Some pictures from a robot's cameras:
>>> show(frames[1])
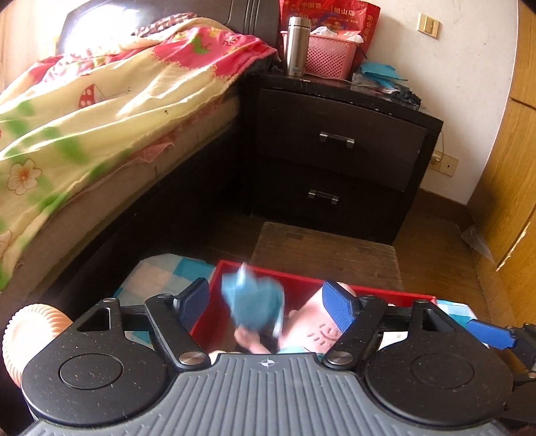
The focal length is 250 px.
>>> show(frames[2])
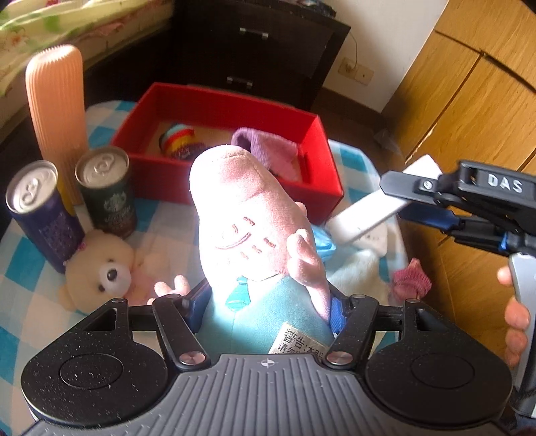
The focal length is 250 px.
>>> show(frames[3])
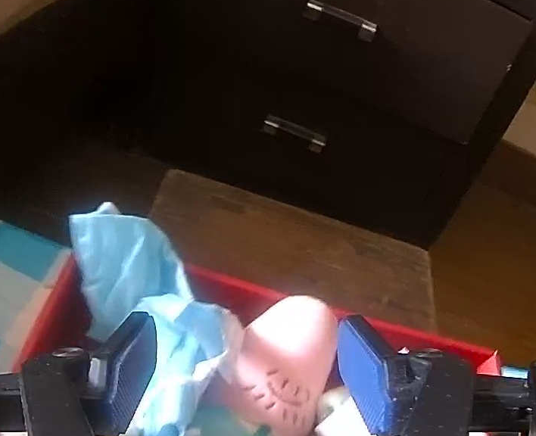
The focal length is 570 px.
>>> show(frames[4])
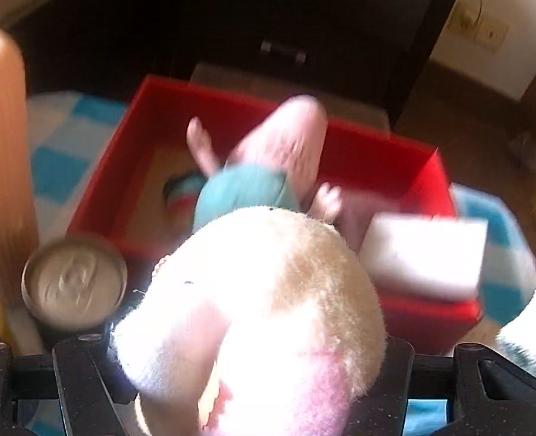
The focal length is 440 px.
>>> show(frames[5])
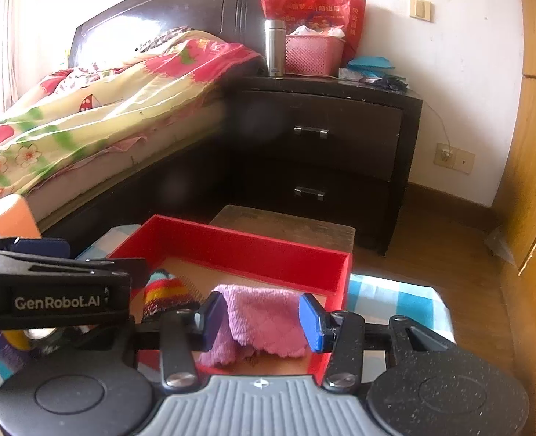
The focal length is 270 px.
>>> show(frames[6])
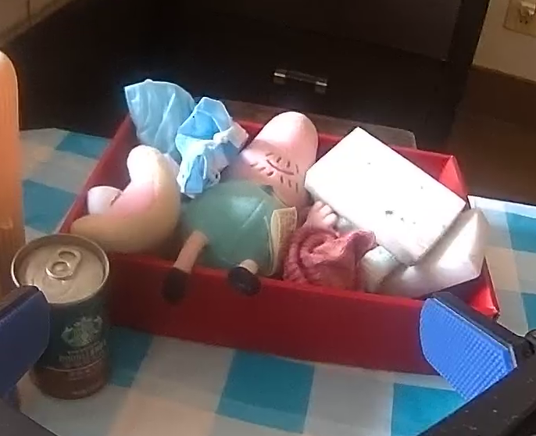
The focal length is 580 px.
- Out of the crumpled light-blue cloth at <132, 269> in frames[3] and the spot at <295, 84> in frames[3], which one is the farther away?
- the spot at <295, 84> in frames[3]
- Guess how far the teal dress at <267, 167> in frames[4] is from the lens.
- about 30.0 centimetres
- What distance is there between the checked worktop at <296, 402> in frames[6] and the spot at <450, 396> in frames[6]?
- about 10.6 centimetres
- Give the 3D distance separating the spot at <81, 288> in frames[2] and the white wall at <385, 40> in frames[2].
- about 131.8 centimetres
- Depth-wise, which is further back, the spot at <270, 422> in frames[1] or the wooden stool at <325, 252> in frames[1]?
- the wooden stool at <325, 252> in frames[1]
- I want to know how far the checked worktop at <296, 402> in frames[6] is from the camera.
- about 35.7 centimetres
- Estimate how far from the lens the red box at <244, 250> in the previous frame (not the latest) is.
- about 34.7 centimetres
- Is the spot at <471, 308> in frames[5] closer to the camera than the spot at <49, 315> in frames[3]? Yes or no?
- no
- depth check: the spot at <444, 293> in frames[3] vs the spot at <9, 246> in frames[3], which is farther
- the spot at <444, 293> in frames[3]
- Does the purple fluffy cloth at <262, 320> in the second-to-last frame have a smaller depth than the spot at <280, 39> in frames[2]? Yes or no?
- yes
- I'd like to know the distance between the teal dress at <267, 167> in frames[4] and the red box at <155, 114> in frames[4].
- about 13.7 centimetres
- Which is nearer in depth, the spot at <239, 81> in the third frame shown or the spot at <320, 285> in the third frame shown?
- the spot at <320, 285> in the third frame shown
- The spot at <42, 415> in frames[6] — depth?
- about 31.6 centimetres
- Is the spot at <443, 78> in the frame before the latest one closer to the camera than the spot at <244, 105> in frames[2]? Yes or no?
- no
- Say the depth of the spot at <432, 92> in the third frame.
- about 69.1 centimetres
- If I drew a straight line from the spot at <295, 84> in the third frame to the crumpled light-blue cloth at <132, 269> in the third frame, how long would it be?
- about 49.7 centimetres
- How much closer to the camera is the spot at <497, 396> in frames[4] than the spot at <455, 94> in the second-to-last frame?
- 67.1 centimetres
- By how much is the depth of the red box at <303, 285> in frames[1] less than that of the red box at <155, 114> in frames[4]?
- 9.8 centimetres
